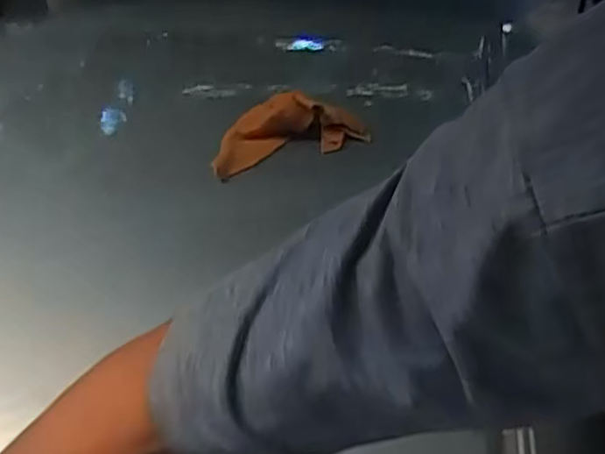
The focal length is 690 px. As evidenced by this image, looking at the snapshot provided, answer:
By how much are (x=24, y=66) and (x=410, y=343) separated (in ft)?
4.274

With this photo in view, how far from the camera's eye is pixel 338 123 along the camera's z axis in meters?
0.726

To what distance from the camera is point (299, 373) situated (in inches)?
9.43

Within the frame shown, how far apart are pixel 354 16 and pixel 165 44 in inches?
14.80

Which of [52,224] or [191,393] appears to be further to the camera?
[52,224]

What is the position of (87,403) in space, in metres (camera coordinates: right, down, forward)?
(-0.091, 0.074, 0.288)

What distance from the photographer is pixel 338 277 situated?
236mm

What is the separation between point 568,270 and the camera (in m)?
0.185

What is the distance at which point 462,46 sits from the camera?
1.515 m

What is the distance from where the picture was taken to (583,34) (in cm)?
20.1

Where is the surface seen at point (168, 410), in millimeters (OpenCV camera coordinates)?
(-52, 71, 267)

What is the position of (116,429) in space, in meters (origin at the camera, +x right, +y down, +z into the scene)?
(-0.075, 0.081, 0.276)

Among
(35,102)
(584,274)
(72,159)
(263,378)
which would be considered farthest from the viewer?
(72,159)

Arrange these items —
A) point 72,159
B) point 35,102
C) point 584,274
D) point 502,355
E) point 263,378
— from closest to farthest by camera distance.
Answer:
point 584,274 → point 502,355 → point 263,378 → point 35,102 → point 72,159

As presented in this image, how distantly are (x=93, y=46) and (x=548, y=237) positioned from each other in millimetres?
1272

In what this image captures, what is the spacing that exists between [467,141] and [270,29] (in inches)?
50.82

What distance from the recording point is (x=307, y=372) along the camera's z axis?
0.782 feet

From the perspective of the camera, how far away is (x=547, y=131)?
0.609 feet

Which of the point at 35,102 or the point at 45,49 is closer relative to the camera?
the point at 45,49

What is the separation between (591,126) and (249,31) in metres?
1.310

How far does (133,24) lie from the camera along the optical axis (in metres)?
1.274

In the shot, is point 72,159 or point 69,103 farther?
point 72,159

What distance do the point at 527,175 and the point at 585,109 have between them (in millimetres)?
22
